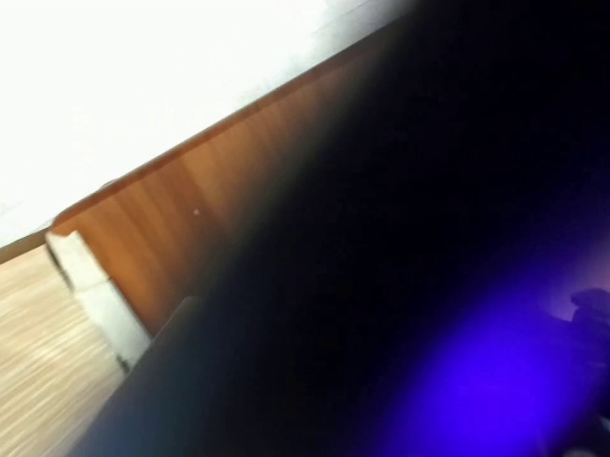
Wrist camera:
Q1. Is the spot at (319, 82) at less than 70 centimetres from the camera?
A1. Yes

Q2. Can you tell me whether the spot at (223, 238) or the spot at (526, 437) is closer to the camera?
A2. The spot at (526, 437)

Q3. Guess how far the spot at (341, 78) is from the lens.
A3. 28 centimetres

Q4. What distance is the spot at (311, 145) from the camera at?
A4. 29 centimetres

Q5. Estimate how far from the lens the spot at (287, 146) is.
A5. 29 centimetres

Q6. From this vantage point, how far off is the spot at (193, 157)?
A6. 30 centimetres

